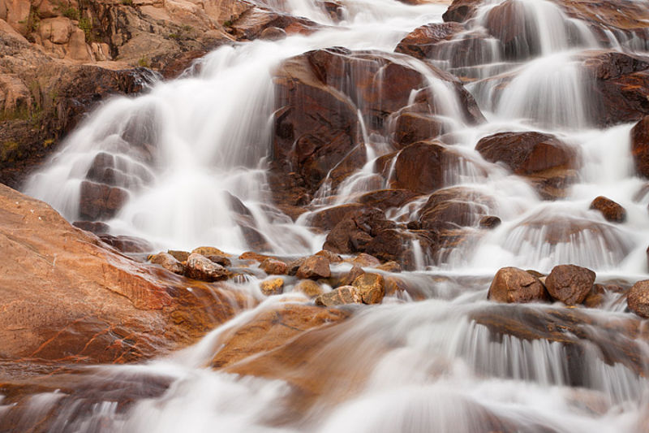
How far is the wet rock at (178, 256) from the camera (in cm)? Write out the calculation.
Opposite edges: (167, 252), (189, 254)
Actual size ≈ 36.5 cm
Size in pixels = √((189 - 167)² + (254 - 252)²) = 22 px
Focal length ≈ 440 px
Depth = focal length · actual size / size in pixels = 440 · 36.5 / 22 = 730.0 cm
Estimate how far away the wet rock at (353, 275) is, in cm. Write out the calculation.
Opposite edges: (340, 285), (361, 267)
Actual size ≈ 39.4 cm
Size in pixels = √((361 - 340)² + (285 - 267)²) = 28 px
Depth = focal length · actual size / size in pixels = 440 · 39.4 / 28 = 619.1 cm
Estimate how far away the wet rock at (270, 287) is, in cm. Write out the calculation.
Opposite edges: (259, 286), (284, 286)
Actual size ≈ 34.1 cm
Size in pixels = 284 - 259 = 25 px
Depth = focal length · actual size / size in pixels = 440 · 34.1 / 25 = 600.2 cm
